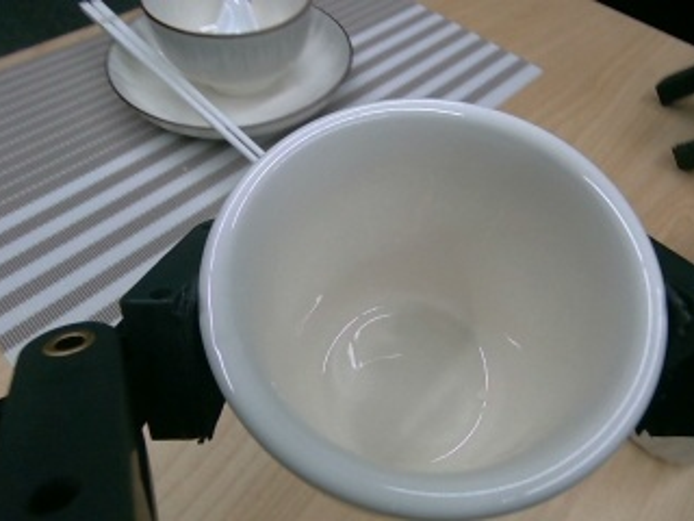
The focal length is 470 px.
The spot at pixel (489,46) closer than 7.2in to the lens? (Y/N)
N
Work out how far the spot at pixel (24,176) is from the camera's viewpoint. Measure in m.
Approximately 0.334m.
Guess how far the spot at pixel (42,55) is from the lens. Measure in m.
I'd estimate 0.414m.
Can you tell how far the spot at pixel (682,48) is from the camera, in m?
Somewhere near 0.444m.
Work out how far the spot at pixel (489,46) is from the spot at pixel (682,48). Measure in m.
They're about 0.202m apart.
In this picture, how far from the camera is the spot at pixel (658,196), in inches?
I'd estimate 13.0in.
